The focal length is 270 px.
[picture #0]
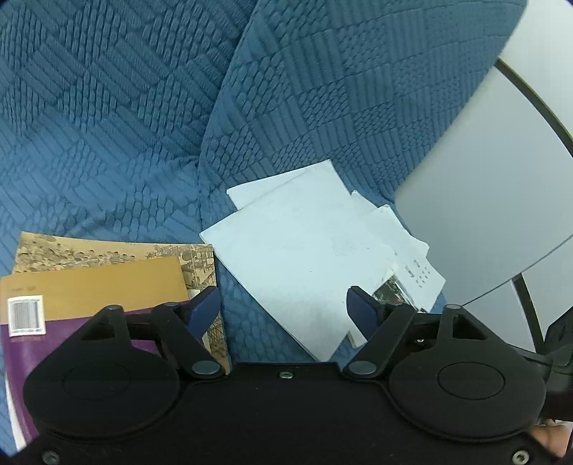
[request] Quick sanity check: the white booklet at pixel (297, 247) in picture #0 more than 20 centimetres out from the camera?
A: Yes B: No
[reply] A
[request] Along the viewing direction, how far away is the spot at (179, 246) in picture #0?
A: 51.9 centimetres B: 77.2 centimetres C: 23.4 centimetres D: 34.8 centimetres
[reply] C
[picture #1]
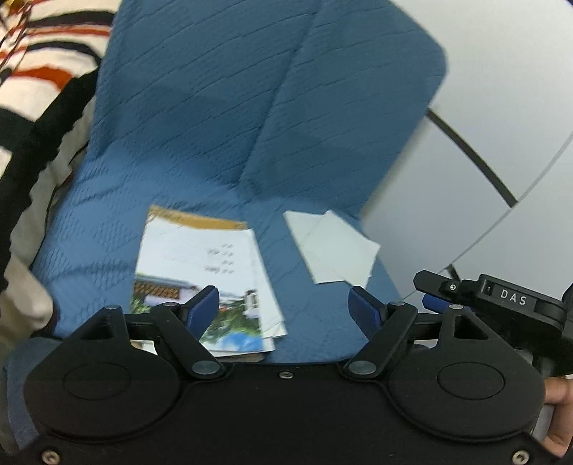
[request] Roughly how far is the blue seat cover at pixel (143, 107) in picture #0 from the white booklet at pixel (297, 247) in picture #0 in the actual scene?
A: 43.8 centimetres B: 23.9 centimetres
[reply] B
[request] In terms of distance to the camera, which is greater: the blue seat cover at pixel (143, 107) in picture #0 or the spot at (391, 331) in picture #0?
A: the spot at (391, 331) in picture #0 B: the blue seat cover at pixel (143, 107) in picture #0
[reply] B
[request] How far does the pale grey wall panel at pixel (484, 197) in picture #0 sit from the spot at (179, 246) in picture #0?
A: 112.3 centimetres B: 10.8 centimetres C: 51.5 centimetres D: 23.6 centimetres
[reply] C
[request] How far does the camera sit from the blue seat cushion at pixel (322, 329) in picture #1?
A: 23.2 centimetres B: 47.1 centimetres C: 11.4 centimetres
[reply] B
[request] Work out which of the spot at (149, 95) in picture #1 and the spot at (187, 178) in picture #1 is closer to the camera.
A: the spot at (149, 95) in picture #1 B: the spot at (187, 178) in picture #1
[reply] A
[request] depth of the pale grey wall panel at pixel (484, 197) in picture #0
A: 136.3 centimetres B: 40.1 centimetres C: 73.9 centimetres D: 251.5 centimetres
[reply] B
